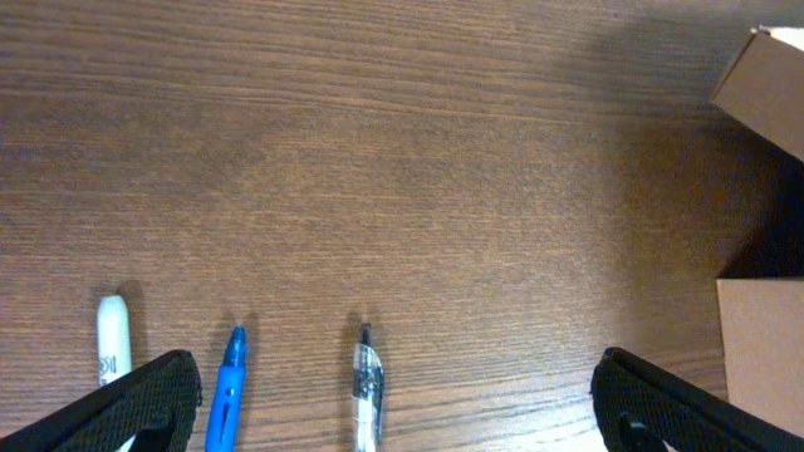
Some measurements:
The jaws are nearer to one of the blue pen and the box near 758,94, namely the blue pen.
